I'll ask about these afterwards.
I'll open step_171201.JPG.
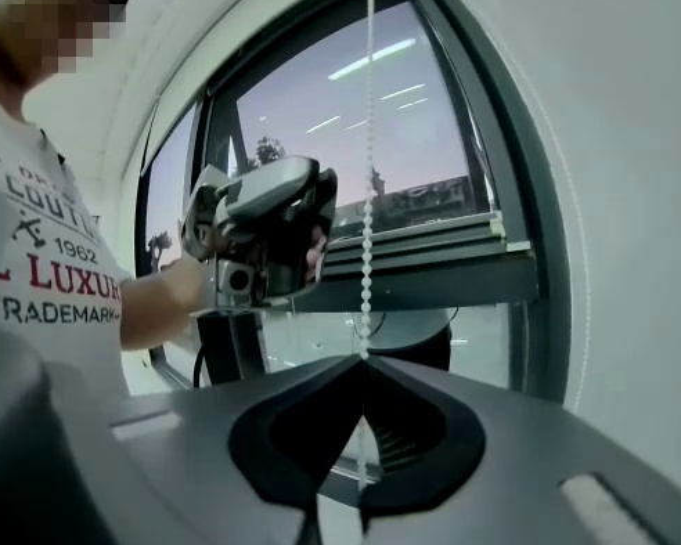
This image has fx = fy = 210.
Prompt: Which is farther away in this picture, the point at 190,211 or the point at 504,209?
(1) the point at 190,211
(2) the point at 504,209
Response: 2

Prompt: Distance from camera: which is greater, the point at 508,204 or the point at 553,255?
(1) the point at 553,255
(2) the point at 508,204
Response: 2

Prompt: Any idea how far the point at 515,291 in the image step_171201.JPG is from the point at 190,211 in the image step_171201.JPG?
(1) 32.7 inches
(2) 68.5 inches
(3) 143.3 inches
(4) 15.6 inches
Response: 4

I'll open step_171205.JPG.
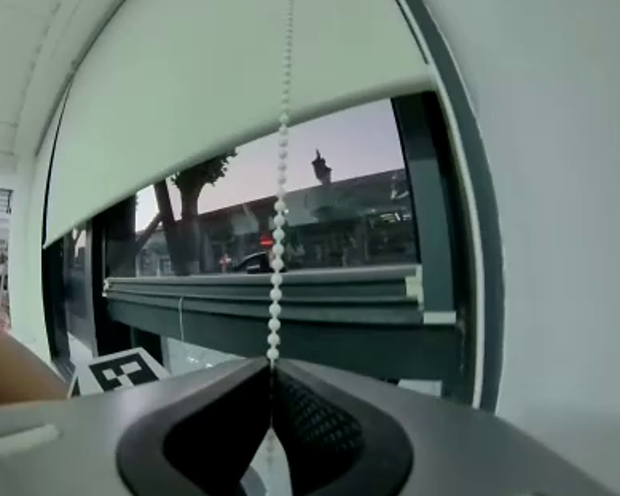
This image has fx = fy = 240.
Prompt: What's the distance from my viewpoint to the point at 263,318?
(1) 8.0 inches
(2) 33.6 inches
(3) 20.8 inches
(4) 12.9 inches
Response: 4

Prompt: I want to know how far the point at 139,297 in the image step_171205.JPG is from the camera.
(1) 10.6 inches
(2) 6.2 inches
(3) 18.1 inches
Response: 3

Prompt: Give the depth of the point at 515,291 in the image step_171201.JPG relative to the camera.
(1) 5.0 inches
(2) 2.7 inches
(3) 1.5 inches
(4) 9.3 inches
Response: 4

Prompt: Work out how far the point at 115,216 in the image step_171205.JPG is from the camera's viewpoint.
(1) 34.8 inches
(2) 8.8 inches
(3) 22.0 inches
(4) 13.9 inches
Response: 3

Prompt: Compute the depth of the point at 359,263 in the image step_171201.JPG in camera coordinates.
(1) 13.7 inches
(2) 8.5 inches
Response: 1

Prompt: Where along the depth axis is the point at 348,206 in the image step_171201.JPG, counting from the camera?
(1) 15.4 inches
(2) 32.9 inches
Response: 1

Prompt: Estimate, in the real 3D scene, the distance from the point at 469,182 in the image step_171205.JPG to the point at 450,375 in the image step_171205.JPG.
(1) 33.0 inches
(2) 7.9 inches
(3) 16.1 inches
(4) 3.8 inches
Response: 2

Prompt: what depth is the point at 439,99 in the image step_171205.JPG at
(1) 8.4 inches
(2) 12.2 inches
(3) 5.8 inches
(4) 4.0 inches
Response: 1

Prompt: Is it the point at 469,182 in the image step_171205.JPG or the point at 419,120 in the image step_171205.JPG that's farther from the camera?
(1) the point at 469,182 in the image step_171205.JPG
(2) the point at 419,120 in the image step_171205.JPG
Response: 2

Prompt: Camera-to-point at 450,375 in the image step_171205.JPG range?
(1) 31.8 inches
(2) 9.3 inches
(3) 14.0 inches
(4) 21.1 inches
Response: 2

